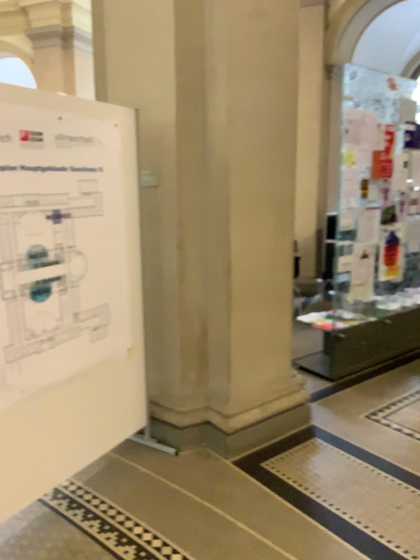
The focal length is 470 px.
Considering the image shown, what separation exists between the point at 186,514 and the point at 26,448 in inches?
31.6

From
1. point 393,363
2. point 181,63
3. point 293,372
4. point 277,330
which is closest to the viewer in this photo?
point 181,63

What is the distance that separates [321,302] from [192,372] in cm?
199

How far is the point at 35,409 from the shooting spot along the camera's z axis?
2094 mm

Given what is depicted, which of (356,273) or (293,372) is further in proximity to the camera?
(356,273)

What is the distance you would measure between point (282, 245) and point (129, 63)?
4.50 ft

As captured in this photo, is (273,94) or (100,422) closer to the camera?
(100,422)

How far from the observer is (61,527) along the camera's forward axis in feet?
7.14

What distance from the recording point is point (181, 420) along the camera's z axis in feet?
9.30

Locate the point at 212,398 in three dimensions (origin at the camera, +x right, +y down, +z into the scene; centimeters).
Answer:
(1, 73, 288)

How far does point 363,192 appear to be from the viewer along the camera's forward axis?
370 cm

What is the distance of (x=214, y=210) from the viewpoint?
265 centimetres

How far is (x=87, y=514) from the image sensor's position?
2248 mm

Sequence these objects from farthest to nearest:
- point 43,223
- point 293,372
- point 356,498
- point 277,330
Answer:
point 293,372
point 277,330
point 356,498
point 43,223

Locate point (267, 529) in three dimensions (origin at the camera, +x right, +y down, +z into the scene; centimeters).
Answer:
(25, 114, 213)

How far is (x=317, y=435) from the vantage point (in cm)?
293

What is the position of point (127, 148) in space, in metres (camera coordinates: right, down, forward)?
(-0.44, -0.68, 2.46)

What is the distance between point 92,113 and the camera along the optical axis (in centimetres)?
223

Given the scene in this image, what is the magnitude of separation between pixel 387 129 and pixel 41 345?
3092mm

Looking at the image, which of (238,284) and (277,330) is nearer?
(238,284)

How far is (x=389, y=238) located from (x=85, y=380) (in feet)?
9.37

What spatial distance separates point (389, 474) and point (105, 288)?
180 centimetres

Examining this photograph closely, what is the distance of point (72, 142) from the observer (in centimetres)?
213
